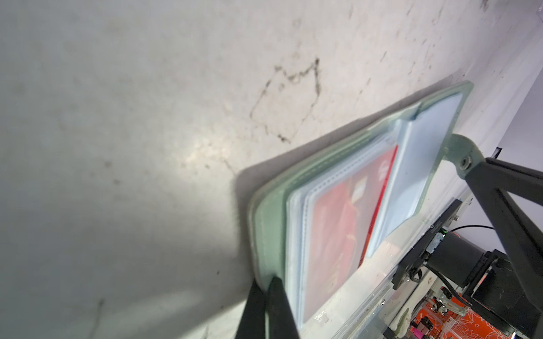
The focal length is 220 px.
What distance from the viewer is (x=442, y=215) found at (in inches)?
15.91

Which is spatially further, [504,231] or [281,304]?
[504,231]

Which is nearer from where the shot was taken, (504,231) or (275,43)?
(275,43)

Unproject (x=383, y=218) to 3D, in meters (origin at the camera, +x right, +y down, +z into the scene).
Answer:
(0.071, 0.029, 0.145)

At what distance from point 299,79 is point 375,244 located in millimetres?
142

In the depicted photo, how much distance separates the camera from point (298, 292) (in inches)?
4.05

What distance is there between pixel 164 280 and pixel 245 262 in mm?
28

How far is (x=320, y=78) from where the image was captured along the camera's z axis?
0.06m

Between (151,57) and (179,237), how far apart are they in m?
0.04

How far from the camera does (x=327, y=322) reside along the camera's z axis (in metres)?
0.20

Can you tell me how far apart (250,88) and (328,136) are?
0.118ft

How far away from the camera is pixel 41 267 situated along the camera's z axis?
42 mm

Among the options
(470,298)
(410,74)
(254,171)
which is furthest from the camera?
(470,298)

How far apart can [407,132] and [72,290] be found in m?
0.13

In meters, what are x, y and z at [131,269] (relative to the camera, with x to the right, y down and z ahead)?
(-0.034, 0.022, 0.054)

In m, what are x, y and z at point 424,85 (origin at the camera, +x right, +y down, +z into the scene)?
(0.071, -0.036, 0.103)

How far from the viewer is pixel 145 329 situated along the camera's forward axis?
0.07 m

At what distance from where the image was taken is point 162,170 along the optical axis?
0.05 m

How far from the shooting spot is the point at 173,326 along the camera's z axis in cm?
7.3

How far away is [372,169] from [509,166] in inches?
4.27

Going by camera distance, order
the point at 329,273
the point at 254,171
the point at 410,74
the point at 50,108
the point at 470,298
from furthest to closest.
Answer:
1. the point at 470,298
2. the point at 329,273
3. the point at 410,74
4. the point at 254,171
5. the point at 50,108

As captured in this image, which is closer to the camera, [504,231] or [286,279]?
[286,279]

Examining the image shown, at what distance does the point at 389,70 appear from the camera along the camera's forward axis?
8.1 cm
